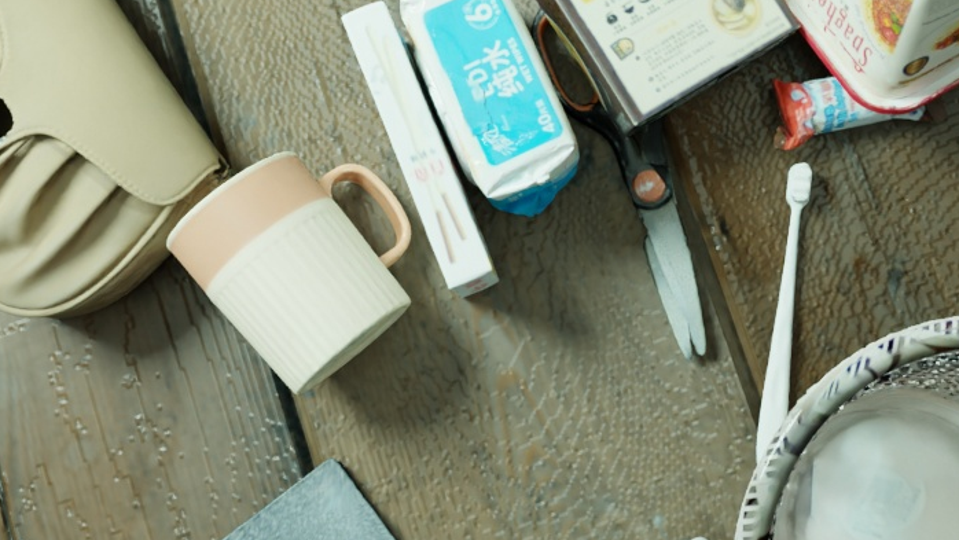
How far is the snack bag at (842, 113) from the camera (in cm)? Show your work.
Opposite edges: (781, 118), (925, 108)
True size across the view ~ 8.4 cm
Size in pixels = sqrt((925 - 781)**2 + (118 - 108)**2) = 144 px
Focal length ~ 1260 px
Depth = focal length * true size / size in pixels = 1260 * 8.4 / 144 = 73.5 cm
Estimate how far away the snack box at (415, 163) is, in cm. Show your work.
Opposite edges: (363, 7), (477, 292)
True size across the view ~ 16.8 cm
Size in pixels = sqrt((477 - 363)**2 + (292 - 7)**2) = 307 px
Depth = focal length * true size / size in pixels = 1260 * 16.8 / 307 = 69.0 cm
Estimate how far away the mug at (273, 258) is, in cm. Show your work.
Opposite edges: (239, 172), (378, 338)
True size across the view ~ 11.8 cm
Size in pixels = sqrt((378 - 239)**2 + (338 - 172)**2) = 217 px
Depth = focal length * true size / size in pixels = 1260 * 11.8 / 217 = 68.5 cm
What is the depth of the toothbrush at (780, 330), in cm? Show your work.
Opposite edges: (801, 161), (767, 449)
True size across the view ~ 16.5 cm
Size in pixels = sqrt((801 - 767)**2 + (449 - 161)**2) = 290 px
Depth = focal length * true size / size in pixels = 1260 * 16.5 / 290 = 71.7 cm
